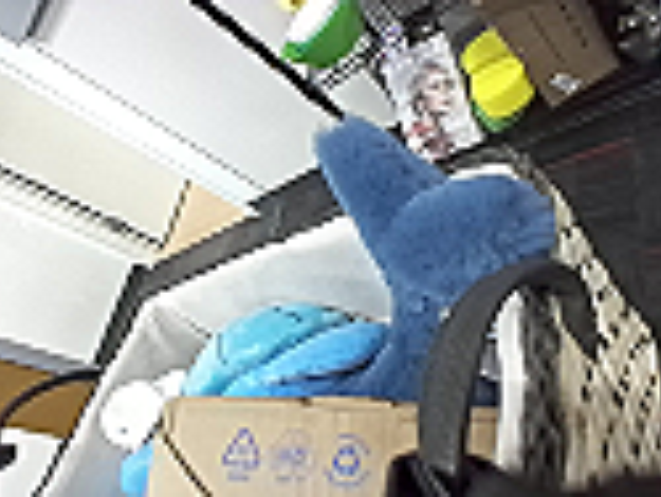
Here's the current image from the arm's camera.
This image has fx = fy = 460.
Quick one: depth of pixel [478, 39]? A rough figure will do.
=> 1.05 m
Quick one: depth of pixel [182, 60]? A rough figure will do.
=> 1.56 m
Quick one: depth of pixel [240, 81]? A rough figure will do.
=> 1.60 m
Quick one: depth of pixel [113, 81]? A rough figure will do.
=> 1.70 m
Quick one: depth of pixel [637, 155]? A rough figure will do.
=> 1.01 m
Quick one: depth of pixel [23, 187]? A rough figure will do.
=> 2.71 m
